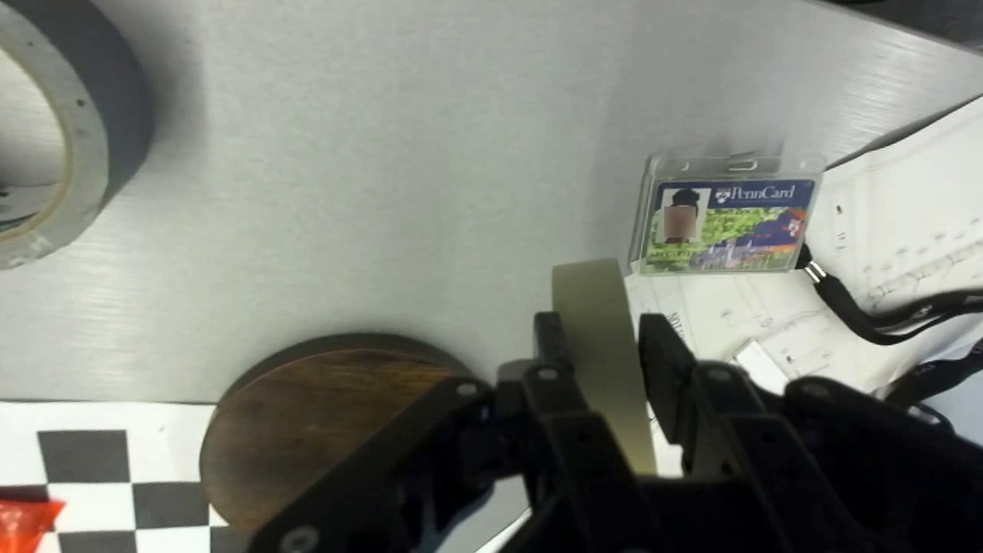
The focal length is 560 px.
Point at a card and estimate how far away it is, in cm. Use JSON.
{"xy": [725, 227], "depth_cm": 31.2}
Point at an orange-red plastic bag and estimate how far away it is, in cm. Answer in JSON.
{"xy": [25, 517], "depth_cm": 31.0}
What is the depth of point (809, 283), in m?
0.357
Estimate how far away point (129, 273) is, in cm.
26.2
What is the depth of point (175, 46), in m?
0.221
